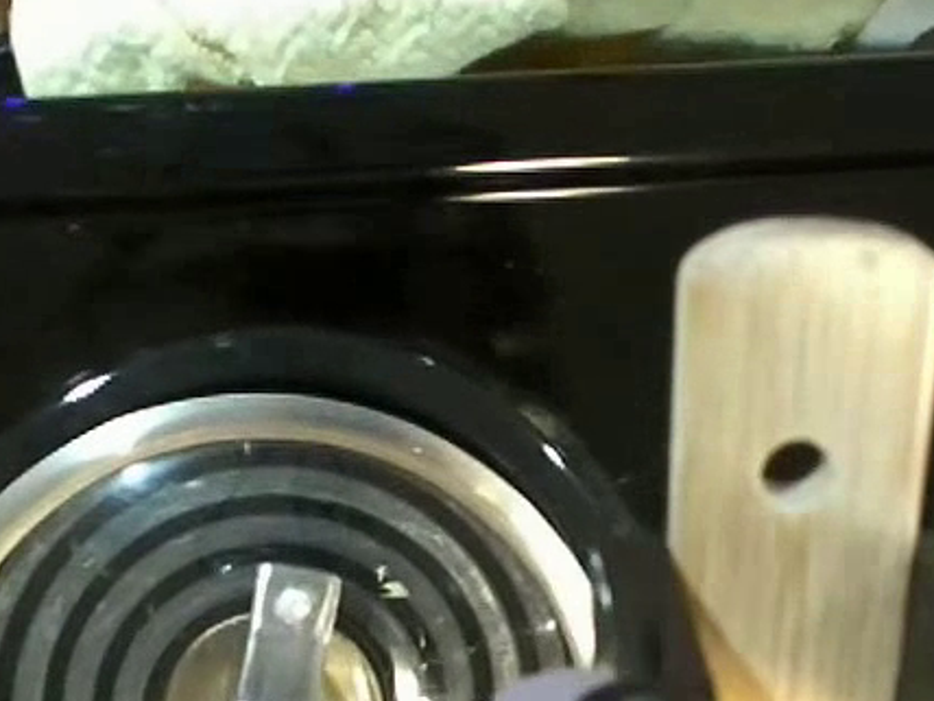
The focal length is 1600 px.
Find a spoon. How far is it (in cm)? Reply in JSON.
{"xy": [815, 385], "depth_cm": 16.0}
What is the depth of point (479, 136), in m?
0.382
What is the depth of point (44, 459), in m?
0.370
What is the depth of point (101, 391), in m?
0.380
